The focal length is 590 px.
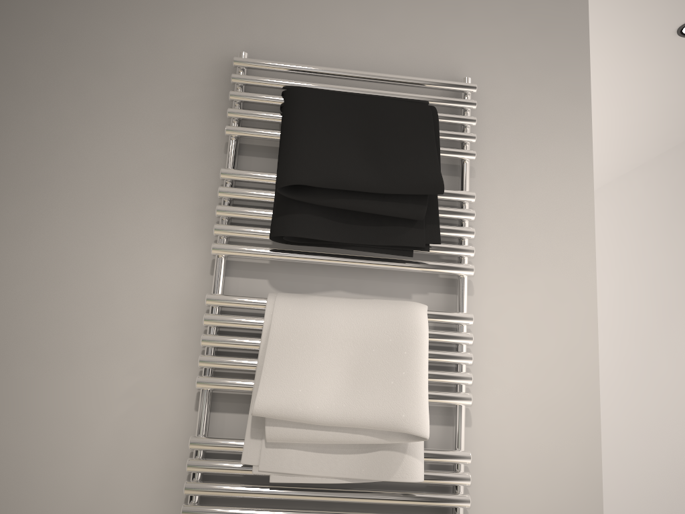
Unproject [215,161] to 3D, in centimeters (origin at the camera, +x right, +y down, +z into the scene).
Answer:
(-24, -14, 111)

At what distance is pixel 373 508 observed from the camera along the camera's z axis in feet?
3.32

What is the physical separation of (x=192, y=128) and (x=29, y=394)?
0.54 m

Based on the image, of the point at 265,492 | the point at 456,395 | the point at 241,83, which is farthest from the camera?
the point at 241,83

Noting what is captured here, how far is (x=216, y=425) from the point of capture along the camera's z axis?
1.01m

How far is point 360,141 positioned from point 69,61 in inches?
22.9

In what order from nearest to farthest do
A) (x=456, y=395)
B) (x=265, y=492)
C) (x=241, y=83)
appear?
(x=265, y=492)
(x=456, y=395)
(x=241, y=83)

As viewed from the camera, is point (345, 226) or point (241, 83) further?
point (241, 83)

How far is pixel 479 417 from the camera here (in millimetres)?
1064

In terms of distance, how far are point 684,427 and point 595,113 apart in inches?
59.4

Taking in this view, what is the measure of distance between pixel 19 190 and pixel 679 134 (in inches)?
113

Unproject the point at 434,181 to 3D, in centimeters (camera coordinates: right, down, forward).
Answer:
(16, -9, 100)

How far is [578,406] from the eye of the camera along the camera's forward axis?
1088 mm

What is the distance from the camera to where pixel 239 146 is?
112 cm

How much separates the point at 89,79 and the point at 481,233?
2.62 ft

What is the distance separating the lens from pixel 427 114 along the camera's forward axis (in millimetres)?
1067

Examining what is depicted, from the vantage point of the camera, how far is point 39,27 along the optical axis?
1.13 m

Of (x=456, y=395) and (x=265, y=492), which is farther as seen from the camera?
(x=456, y=395)

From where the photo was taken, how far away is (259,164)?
1120mm

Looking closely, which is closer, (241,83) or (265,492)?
(265,492)

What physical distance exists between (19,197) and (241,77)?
0.45 metres

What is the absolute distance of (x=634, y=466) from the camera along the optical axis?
3.10m

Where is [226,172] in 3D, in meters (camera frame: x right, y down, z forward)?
(-0.21, -0.12, 1.06)
